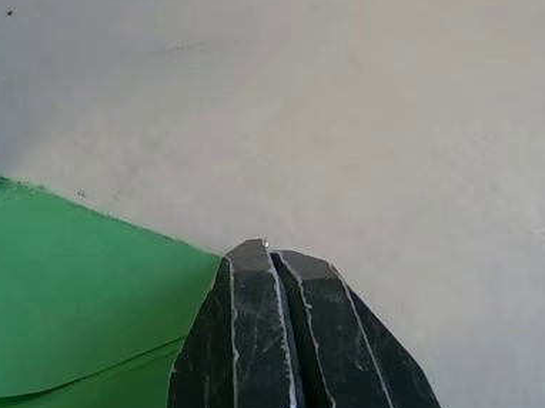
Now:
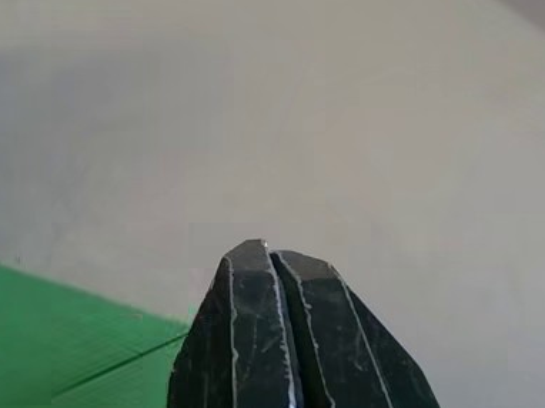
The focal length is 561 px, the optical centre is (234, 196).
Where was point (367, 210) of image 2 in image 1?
[459, 179]
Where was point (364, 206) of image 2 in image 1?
[455, 174]
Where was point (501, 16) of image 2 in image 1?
out of view
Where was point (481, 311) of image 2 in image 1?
out of view
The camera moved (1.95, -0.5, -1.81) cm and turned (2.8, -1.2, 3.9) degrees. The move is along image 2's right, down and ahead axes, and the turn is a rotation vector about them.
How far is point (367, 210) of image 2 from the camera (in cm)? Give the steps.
Same point in image 1: (459, 179)
Lens distortion: small
With the camera's turn undone = (459, 179) rotated by (-2.8, 1.2, -3.9) degrees = (472, 191)
Shift in x = 472 - 367 = 105 px
Pixels from centre = 472 - 234 = 238 px
Depth = (focal length * move right - pixels from centre * move ahead) / shift = (561 * 1.95 - 238 * (-1.81)) / 105 = (1093.95 - (-430.78)) / 105 = 1524.73 / 105 = 14.5 cm
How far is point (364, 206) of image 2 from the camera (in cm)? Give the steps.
Same point in image 1: (455, 174)
Lens distortion: small
With the camera's turn undone = (455, 174) rotated by (-2.8, 1.2, -3.9) degrees = (467, 186)
Shift in x = 467 - 364 = 103 px
Pixels from centre = 467 - 234 = 233 px
Depth = (focal length * move right - pixels from centre * move ahead) / shift = (561 * 1.95 - 233 * (-1.81)) / 103 = (1093.95 - (-421.73)) / 103 = 1515.68 / 103 = 14.7 cm
